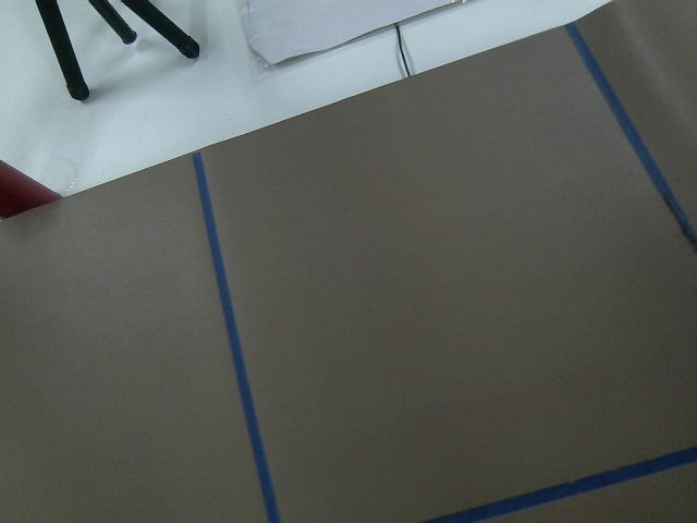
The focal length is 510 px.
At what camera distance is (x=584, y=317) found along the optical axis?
16.10 inches

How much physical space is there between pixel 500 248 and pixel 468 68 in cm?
18.8

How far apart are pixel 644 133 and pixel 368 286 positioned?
27.7 cm

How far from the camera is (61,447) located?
45.7 cm

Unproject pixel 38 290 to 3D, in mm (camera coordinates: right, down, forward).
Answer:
(-315, 26, 513)

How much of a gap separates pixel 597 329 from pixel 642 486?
0.12 metres

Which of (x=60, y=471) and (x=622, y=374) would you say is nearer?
(x=622, y=374)

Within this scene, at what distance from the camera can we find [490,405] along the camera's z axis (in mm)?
404

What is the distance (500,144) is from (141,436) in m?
0.42

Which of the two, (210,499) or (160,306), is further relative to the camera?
(160,306)

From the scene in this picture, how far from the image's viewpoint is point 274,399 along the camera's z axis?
0.44 meters

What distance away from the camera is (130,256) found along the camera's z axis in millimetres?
498

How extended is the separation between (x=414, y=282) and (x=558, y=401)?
0.486ft

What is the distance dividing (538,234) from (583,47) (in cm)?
19.0

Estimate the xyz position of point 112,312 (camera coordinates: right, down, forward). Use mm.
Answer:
(-228, 46, 490)

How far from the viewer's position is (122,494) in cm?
43.4

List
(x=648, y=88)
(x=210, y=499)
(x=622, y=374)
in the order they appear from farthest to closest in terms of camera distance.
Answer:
(x=648, y=88)
(x=210, y=499)
(x=622, y=374)

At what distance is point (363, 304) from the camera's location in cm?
44.8

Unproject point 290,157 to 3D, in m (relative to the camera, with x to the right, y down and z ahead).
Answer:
(-0.059, -0.107, 0.506)

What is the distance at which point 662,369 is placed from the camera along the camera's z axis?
15.23 inches

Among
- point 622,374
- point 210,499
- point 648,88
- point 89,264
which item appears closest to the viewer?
point 622,374

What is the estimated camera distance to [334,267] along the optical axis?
0.46m
